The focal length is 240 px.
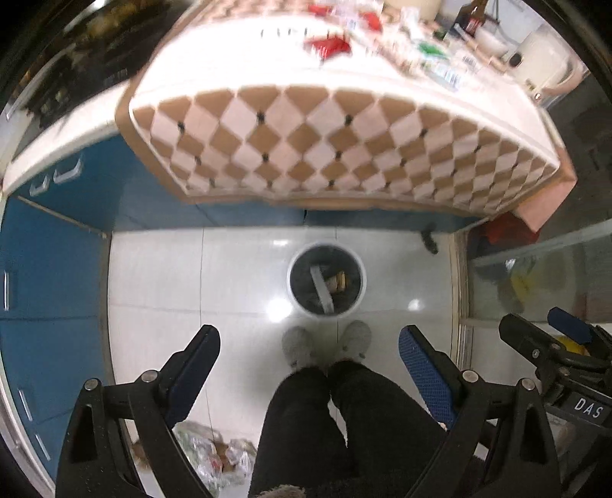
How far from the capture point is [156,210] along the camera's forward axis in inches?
26.35

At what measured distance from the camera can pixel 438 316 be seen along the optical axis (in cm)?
96.7

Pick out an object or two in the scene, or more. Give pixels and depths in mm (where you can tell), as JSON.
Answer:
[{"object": "round white trash bin", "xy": [326, 284]}, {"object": "green packet", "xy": [430, 50]}, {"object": "checkered cloth", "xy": [344, 149], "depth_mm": 350}]

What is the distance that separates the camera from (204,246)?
3.097 feet

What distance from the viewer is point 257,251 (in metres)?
0.952

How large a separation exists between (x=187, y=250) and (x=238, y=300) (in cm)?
32.1

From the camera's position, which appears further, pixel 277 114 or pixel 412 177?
pixel 412 177

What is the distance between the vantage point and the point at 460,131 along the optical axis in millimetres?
263

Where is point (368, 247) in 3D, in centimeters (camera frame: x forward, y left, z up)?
(98.8, -27.9, 7.3)

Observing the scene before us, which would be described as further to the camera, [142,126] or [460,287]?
[460,287]

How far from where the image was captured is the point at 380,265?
0.980m

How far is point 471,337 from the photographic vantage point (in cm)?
92.3

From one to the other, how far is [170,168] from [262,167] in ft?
0.609

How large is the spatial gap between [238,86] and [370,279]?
2.886ft

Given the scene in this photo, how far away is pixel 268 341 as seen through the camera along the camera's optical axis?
0.901 meters

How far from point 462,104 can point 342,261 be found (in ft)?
1.986

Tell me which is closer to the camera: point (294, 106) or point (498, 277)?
point (294, 106)

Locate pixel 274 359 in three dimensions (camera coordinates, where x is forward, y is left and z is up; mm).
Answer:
(890, 126, -391)
